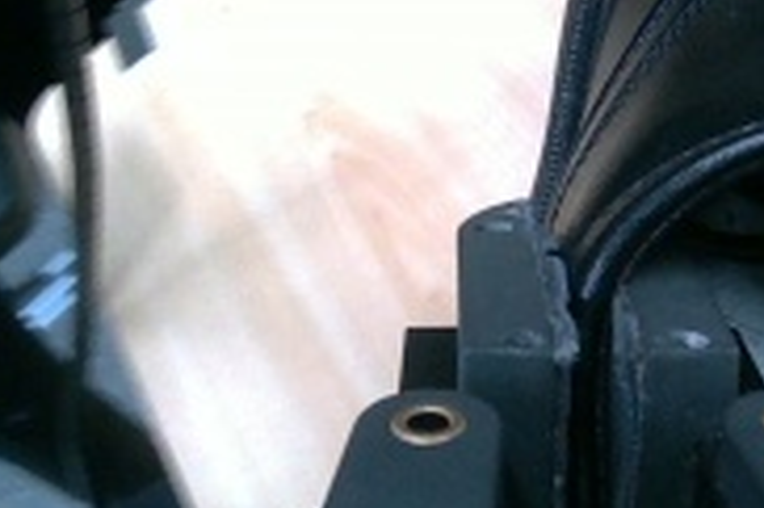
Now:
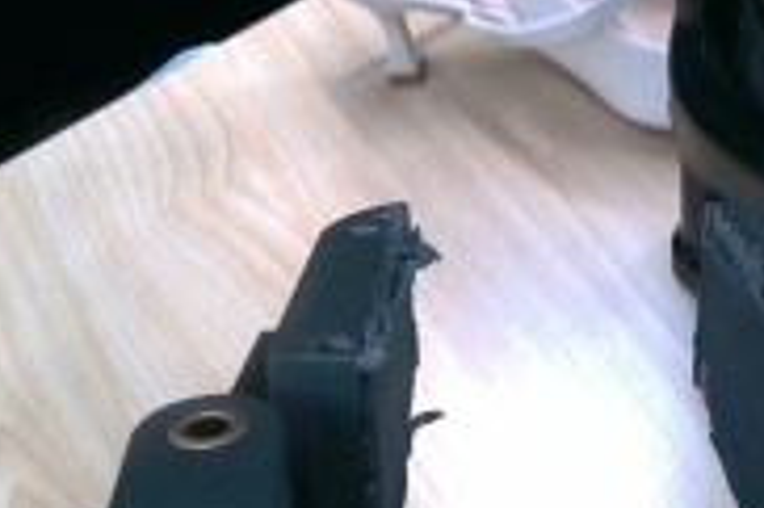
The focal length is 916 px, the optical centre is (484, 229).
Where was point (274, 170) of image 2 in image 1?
out of view
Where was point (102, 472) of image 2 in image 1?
[400, 127]
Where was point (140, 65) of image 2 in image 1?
out of view
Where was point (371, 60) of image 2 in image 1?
out of view
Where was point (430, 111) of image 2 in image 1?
out of view
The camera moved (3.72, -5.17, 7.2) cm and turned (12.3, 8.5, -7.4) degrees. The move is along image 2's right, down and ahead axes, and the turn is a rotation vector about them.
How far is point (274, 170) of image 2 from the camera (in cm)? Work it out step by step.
In image 1: out of view, so can't triangulate
Depth by eye ≈ 38.5 cm
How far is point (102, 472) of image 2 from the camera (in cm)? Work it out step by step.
In image 1: (400, 127)
Lens distortion: small
Corrected for the turn = (400, 127) rotated by (-12.3, -8.5, 7.4) degrees = (262, 305)
Shift in y = 305 - 472 = -167 px
Pixels from centre = 305 - 229 = 76 px
Depth = (focal length * move down - pixels from centre * move ahead) / shift = (916 * (-5.17) - 76 * 7.2) / (-167) = (-4735.72 - 547.2) / (-167) = -5282.92 / (-167) = 31.6 cm
